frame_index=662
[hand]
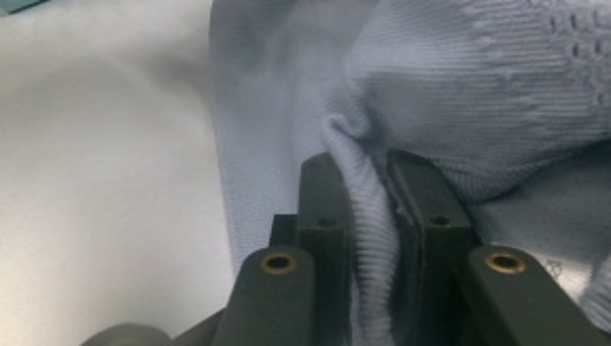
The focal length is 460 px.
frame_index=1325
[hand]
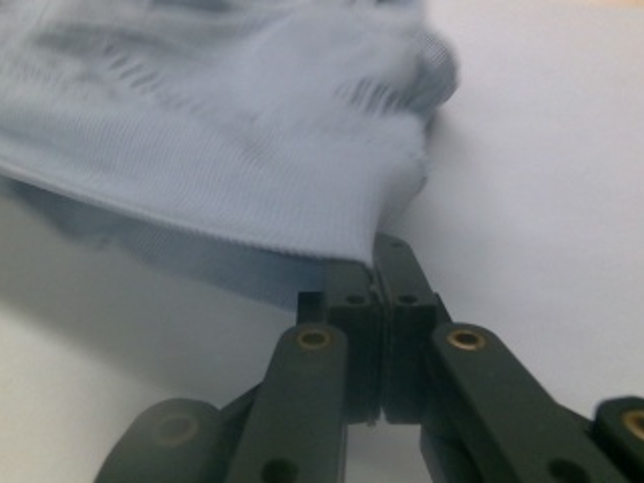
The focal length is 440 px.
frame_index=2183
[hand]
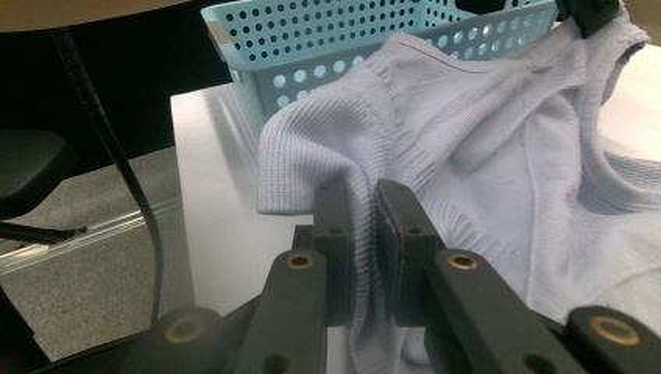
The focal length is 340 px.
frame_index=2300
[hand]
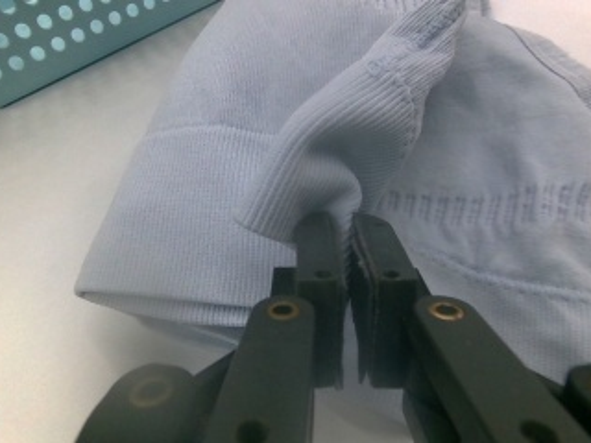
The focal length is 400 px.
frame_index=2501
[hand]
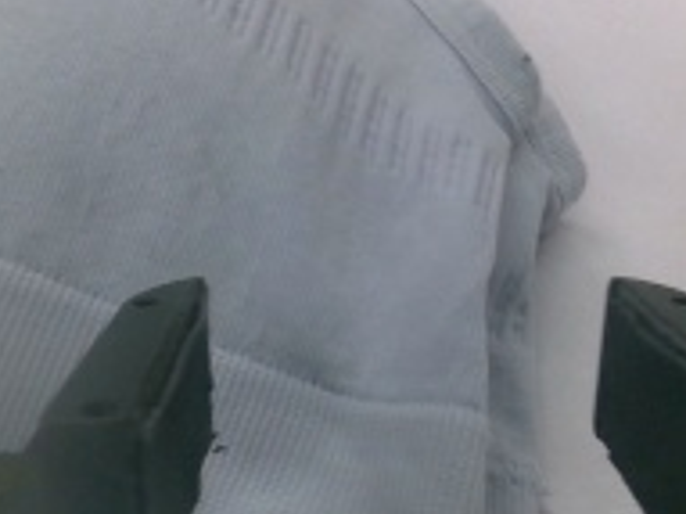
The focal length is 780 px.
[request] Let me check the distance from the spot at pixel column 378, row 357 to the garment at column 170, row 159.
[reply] 0.051 meters
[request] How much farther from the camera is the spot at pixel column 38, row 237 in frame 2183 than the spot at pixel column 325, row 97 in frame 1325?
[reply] 1.017 meters
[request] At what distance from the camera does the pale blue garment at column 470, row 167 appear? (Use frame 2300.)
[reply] 0.165 meters
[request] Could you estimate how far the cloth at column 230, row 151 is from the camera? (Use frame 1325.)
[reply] 0.137 meters
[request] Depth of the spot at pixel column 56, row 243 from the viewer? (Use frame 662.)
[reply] 0.156 meters
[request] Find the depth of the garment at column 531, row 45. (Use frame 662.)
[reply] 0.077 meters
